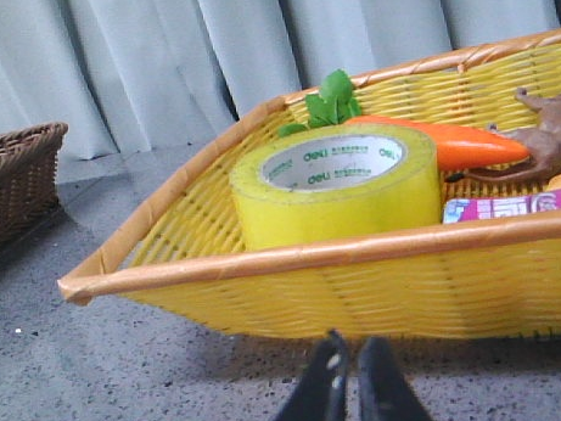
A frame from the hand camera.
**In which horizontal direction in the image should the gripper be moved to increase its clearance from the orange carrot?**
left

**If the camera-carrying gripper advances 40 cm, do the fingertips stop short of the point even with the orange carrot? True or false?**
False

